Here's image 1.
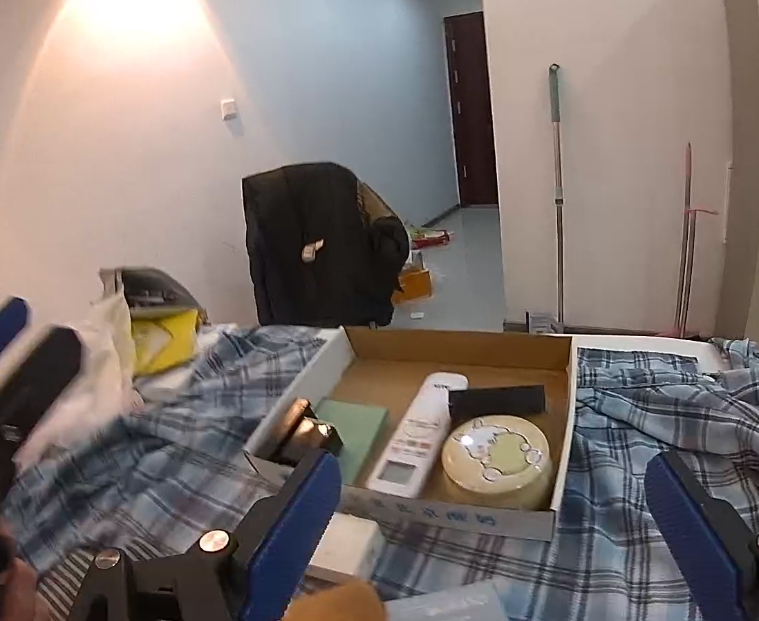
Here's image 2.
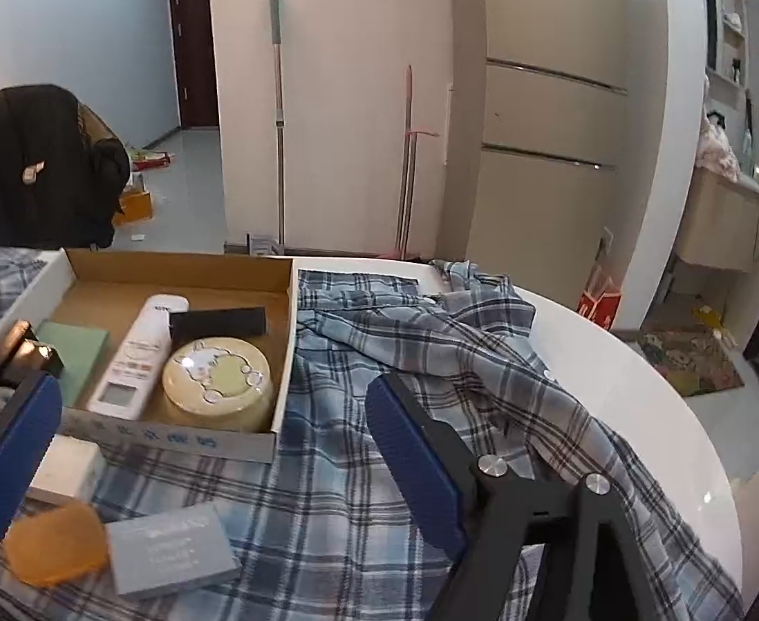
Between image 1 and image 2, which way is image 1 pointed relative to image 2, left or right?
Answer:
left
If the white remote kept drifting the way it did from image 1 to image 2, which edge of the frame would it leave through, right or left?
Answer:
left
